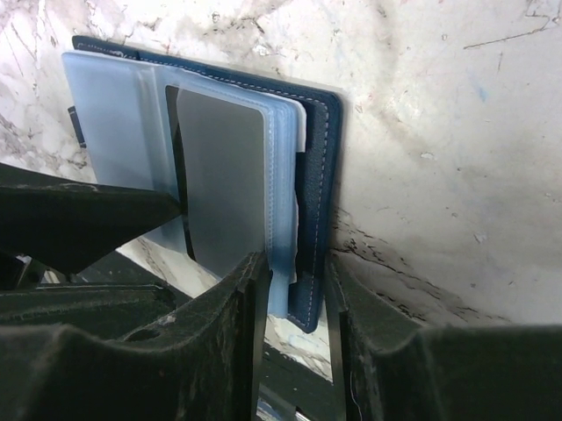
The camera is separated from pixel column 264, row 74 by 13.3 centimetres.
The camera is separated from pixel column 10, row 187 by 16.1 centimetres.
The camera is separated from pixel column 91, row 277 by 35.2 centimetres.
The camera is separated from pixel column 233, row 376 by 9.7 centimetres.
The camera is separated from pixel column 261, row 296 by 14.2 centimetres.
